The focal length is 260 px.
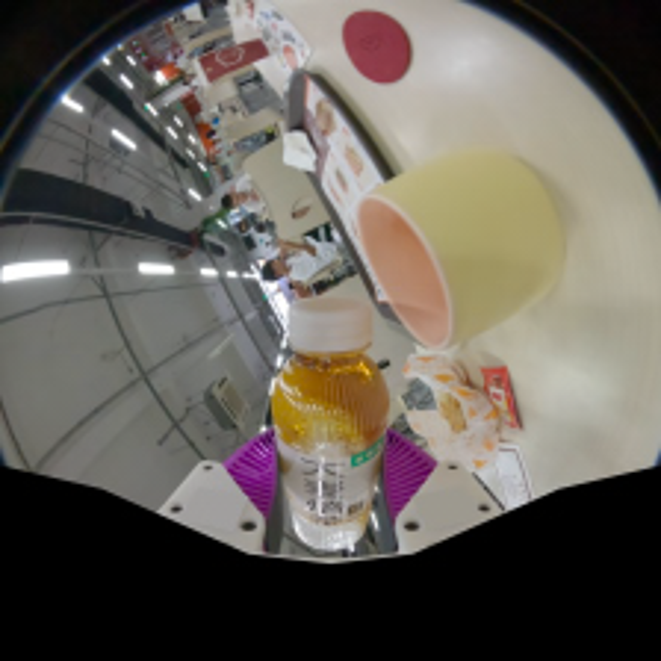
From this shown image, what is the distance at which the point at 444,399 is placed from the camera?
322mm

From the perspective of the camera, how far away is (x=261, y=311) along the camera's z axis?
814.5cm

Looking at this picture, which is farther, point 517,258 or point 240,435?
point 240,435

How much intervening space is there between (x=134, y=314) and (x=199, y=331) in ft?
6.816

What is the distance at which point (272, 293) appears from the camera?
25.700 ft

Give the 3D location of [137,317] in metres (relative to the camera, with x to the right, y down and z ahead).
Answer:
(-3.407, -0.218, 3.580)

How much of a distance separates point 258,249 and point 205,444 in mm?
5705

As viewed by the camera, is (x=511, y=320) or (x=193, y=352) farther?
(x=193, y=352)

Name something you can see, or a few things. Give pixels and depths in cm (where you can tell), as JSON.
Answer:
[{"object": "pale yellow cup", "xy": [467, 237], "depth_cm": 8.0}, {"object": "red round disc", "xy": [376, 42]}, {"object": "cream table", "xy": [562, 75]}]

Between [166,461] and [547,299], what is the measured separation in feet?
14.103

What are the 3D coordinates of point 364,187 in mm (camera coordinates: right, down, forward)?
(42, -179, 288)

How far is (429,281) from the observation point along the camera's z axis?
0.152 meters

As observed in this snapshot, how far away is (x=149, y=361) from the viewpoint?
3535 mm

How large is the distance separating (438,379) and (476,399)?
5.5 centimetres

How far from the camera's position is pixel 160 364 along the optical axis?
376.5 centimetres

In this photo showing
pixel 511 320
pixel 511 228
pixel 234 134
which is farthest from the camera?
pixel 234 134

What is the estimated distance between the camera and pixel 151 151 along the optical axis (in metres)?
4.623

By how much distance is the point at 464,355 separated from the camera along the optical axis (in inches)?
11.25
